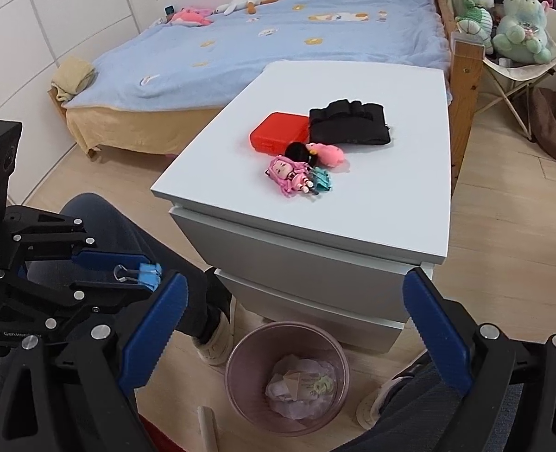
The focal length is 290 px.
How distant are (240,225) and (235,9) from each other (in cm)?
172.7

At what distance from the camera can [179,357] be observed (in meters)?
0.69

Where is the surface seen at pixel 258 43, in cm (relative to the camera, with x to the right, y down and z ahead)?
(-7.8, -65.4, 88.1)

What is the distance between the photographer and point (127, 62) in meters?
1.12

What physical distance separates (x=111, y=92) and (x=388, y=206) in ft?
3.87

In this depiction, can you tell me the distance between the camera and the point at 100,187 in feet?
4.25

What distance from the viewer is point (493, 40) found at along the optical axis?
70.4 cm

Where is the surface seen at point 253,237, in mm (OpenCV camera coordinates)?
(-28, 13, 326)

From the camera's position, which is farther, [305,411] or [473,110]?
[305,411]

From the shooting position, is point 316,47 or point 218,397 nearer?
point 218,397

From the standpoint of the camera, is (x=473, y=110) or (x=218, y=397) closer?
(x=473, y=110)

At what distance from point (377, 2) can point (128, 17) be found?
2063 mm

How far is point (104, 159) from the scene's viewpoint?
146.0cm

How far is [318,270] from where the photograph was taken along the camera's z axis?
32.4 cm

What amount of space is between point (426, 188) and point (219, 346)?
580mm

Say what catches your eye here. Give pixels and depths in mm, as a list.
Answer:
- white cabinet (339, 215): 258 mm
- red box (279, 137): 319 mm
- black cloth (349, 124): 289 mm

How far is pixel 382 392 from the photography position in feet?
1.57

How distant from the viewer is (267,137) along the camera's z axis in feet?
1.06
